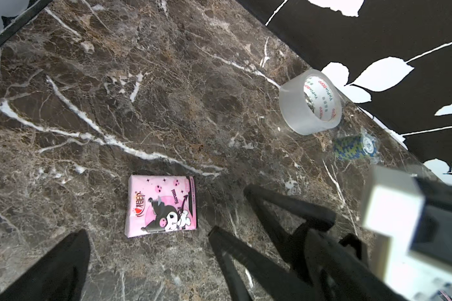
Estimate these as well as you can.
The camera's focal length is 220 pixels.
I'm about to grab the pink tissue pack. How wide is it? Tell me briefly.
A gripper closing on the pink tissue pack needs an opening of about 68 millimeters.
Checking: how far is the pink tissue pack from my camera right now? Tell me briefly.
Along the camera's viewing axis, the pink tissue pack is 222 millimeters out.
